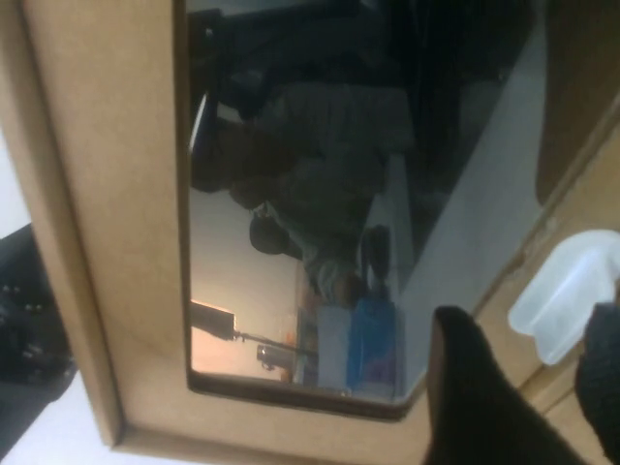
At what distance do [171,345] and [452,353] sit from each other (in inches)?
4.02

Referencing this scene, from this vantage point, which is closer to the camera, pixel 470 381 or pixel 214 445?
pixel 470 381

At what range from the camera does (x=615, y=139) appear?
0.099 metres

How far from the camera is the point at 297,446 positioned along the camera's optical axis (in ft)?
0.749

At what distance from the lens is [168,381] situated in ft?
0.626

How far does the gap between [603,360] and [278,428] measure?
134mm

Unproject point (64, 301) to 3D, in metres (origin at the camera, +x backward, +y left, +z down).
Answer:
(-0.150, 0.060, 0.016)

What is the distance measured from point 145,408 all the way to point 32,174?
11.8 cm

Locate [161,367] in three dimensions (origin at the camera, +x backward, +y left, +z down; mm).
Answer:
(-184, 44, 40)

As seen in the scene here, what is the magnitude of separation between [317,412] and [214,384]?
0.038m

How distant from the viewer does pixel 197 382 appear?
0.193 metres

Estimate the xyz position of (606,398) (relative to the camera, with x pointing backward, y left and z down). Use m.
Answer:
(-0.108, -0.056, 0.029)

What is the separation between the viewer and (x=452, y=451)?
0.063 meters

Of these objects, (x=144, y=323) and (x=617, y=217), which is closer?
(x=617, y=217)

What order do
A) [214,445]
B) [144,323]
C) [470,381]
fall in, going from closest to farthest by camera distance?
[470,381] < [144,323] < [214,445]

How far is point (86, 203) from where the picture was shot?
4.98 inches

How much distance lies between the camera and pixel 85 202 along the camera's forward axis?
0.414ft

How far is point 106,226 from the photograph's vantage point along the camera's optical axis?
0.432ft

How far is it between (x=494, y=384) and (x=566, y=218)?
4.9 centimetres

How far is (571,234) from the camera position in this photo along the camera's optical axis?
11.9 centimetres

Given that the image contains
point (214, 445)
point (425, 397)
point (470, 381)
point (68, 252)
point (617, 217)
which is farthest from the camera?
point (214, 445)

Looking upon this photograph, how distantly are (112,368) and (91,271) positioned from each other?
0.171 ft

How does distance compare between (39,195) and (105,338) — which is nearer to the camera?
(39,195)
